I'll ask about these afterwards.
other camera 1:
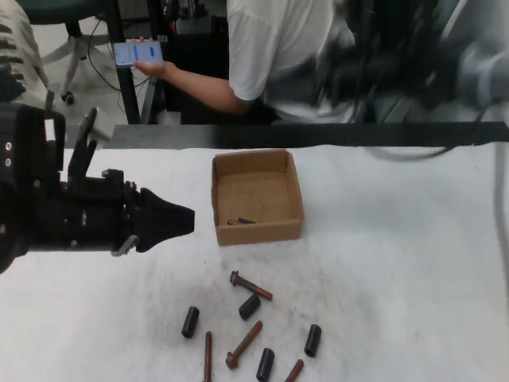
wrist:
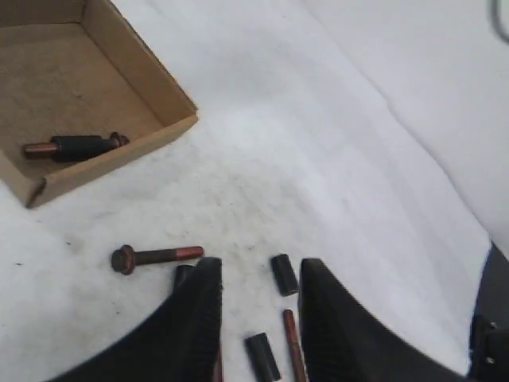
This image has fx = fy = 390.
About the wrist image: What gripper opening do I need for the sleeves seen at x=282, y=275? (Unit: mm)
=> 18
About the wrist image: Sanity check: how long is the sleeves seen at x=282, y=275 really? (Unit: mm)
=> 36
